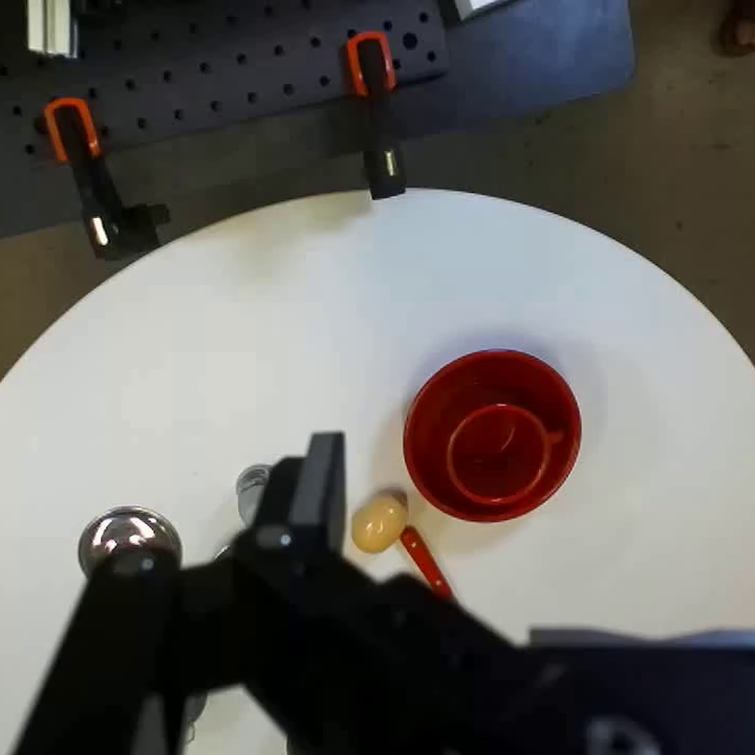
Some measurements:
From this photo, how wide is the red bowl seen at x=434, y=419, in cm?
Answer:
Maybe 15.3 centimetres.
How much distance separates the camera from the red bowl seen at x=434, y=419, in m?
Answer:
Its depth is about 0.663 metres.
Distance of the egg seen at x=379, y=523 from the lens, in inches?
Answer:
27.3 inches, roughly.
